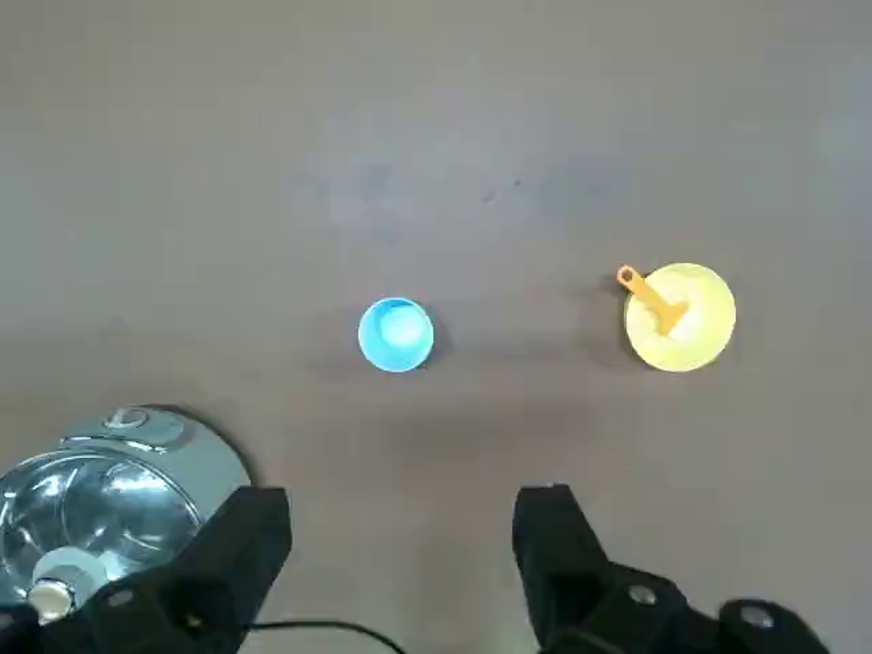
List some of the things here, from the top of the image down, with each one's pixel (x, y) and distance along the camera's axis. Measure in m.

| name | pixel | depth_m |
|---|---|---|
| orange spoon | [668, 315] | 0.596 |
| blue cup | [395, 334] | 0.612 |
| yellow bowl | [699, 337] | 0.602 |

